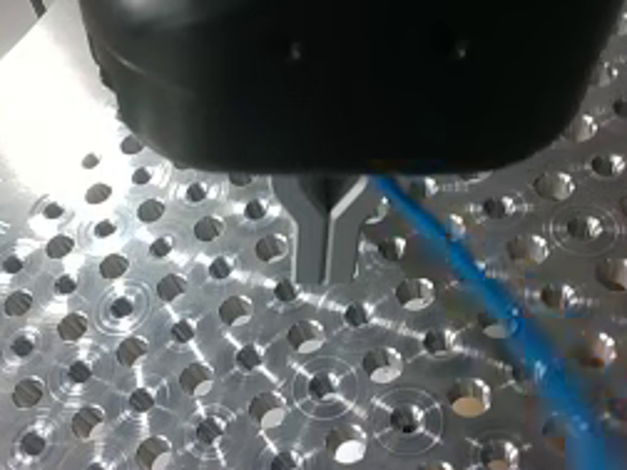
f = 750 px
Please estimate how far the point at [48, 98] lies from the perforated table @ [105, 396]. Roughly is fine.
about 0.11 meters
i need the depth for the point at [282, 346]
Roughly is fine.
about 0.18 meters
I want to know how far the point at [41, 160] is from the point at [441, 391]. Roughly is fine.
about 0.14 meters
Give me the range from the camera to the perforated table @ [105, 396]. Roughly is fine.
about 0.18 meters
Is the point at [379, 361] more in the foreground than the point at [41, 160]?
yep
